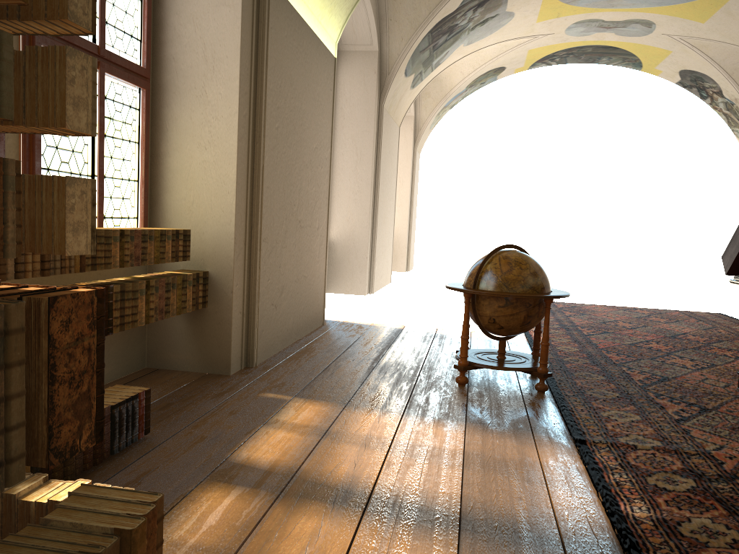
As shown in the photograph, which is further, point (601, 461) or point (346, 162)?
point (346, 162)

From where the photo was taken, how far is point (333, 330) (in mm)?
9333

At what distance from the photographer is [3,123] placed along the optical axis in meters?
2.13

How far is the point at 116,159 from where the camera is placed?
5.71 metres

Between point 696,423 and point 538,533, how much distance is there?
2.85m

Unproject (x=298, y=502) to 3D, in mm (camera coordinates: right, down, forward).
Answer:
(-399, 1193, 3589)

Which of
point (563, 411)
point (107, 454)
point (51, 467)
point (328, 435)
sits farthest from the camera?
point (563, 411)

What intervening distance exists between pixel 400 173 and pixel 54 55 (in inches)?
781

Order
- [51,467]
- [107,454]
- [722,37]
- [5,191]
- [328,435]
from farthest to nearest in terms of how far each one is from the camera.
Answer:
[722,37], [328,435], [107,454], [51,467], [5,191]

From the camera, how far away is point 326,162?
934 centimetres

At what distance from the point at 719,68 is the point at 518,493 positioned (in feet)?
63.2

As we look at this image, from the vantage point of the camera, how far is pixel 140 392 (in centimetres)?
435

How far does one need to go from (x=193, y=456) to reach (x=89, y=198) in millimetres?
2408

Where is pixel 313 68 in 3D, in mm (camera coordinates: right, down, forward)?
(-726, -2867, 8301)

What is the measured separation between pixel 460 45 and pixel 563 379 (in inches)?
472

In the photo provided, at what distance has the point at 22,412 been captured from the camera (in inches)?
79.8

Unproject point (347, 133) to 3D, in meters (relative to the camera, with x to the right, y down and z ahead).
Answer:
(-0.48, -3.39, 13.85)

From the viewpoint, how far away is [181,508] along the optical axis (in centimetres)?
343

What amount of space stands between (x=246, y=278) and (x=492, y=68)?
1651cm

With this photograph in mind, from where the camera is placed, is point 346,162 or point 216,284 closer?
point 216,284

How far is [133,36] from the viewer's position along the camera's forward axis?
584cm

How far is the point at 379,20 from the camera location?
1333cm
